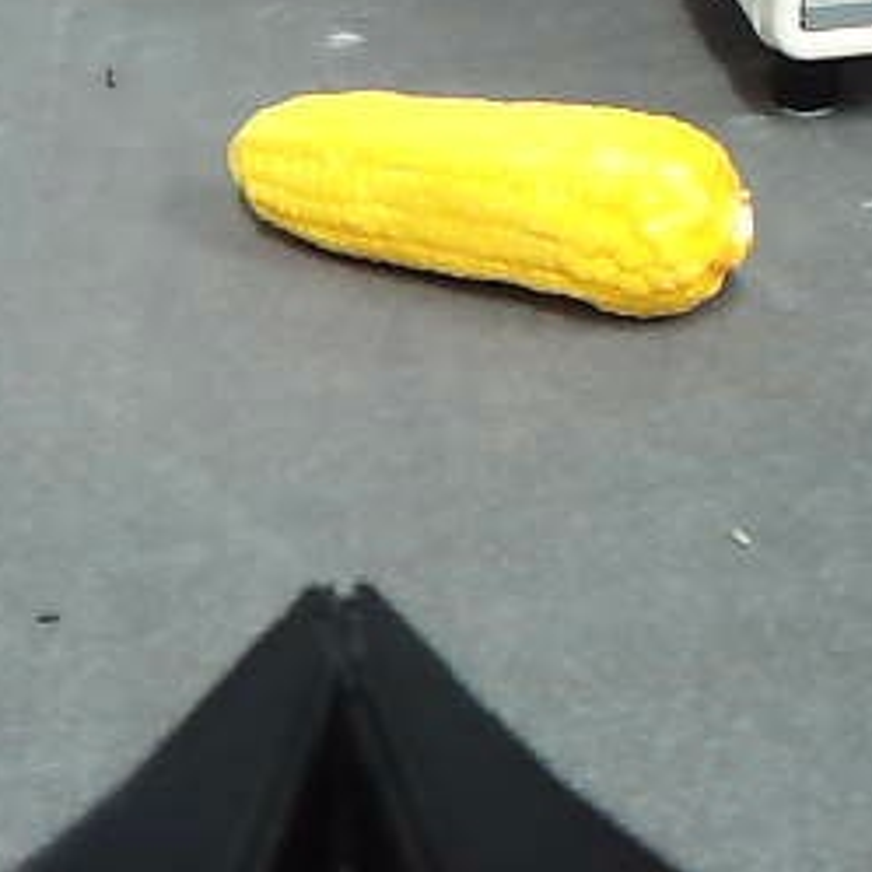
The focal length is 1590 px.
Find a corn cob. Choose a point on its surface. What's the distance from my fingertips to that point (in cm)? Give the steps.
Where the fingertips would meet: at (351, 699), depth ≈ 12.3 cm
Corn cob: at (492, 201), depth ≈ 35.7 cm
Forward = object depth − fingertip depth = 35.7 − 12.3 = 23.4 cm
Right of the fingertips ≈ 3.4 cm
Down from the fingertips ≈ -5.6 cm
Straight-line distance = √(forward² + right² + down²) = √(23.4² + 3.4² + (-5.6)²) = 24.3 cm
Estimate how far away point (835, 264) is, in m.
0.377
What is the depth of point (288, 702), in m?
0.106
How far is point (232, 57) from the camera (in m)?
0.504
